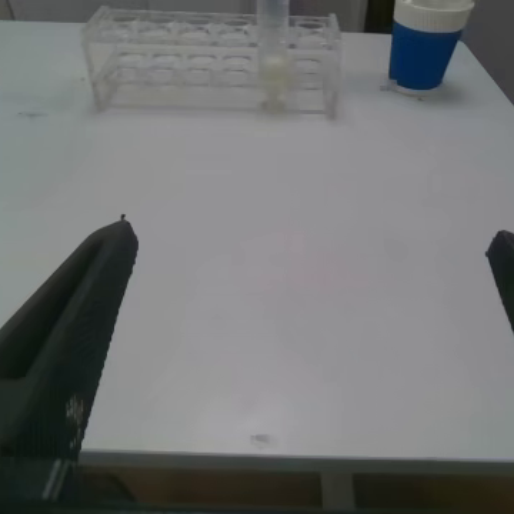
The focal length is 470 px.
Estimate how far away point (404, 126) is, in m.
0.456
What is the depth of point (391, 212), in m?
0.361
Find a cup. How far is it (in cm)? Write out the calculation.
Location: (430, 20)
Endpoints: (393, 42), (454, 48)
Apparent size = √((454 - 393)² + (48 - 42)²) = 61 px
Physical size ≈ 6.2 cm
Distance from the camera = focal length × physical size / apparent size = 470 × 6.2 / 61 = 47.8 cm
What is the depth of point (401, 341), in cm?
27.3
